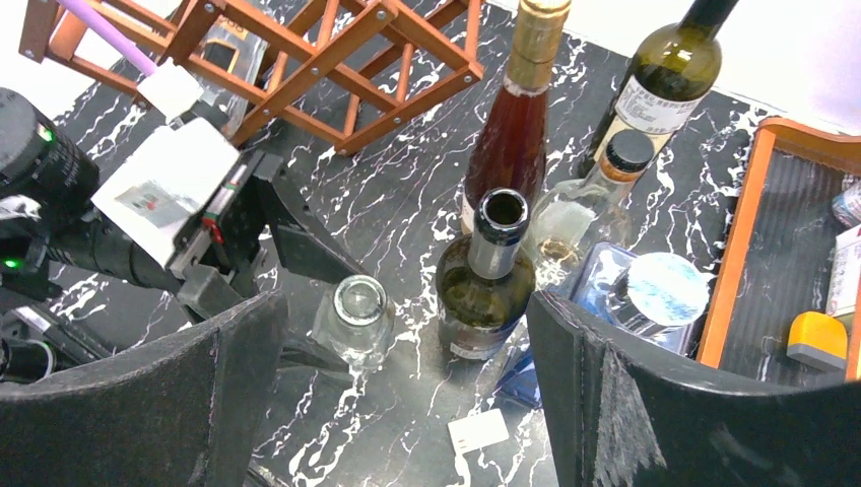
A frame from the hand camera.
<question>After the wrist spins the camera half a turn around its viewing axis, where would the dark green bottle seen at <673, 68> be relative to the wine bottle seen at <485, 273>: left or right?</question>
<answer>left</answer>
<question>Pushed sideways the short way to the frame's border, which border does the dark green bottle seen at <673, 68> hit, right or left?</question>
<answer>right</answer>
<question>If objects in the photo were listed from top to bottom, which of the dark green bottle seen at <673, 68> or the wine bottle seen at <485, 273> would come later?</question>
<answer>the wine bottle</answer>
